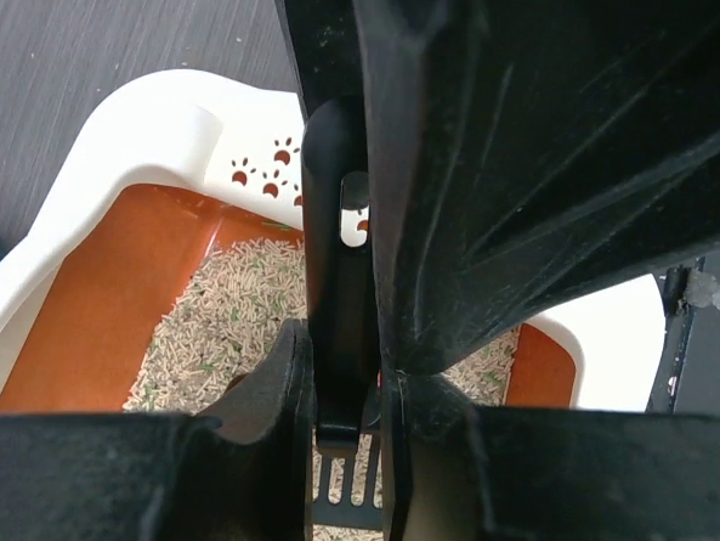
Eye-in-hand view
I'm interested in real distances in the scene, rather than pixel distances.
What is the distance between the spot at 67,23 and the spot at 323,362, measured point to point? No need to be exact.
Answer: 37 centimeters
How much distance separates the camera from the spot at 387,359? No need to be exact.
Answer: 9 centimeters
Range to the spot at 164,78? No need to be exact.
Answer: 22 centimeters
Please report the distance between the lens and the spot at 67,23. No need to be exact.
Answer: 35 centimeters
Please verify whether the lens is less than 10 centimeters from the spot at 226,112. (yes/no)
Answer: no
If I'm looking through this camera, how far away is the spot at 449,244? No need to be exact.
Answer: 6 centimeters
